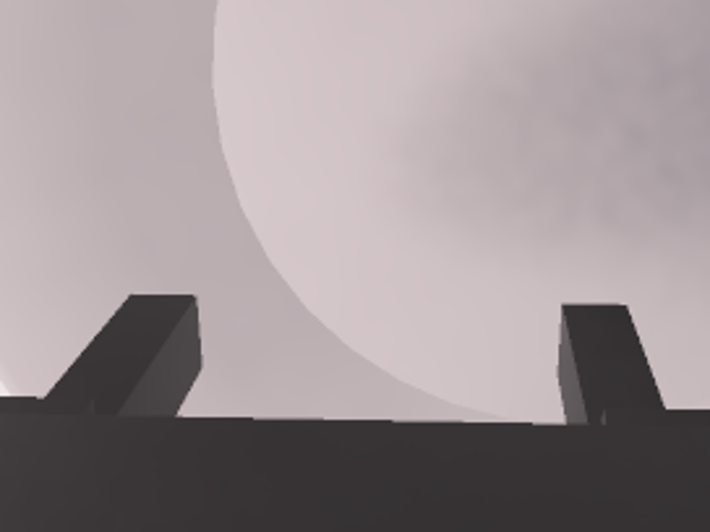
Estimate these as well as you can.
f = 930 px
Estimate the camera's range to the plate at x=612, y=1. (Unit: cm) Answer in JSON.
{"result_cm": 16.9}
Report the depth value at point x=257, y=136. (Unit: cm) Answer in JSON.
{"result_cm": 18.7}
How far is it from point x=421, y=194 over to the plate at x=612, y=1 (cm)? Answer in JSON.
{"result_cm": 5.3}
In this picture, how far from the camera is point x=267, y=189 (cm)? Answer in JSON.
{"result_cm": 19.1}
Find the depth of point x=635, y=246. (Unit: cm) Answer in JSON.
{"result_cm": 18.8}
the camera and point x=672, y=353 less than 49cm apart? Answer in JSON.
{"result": true}
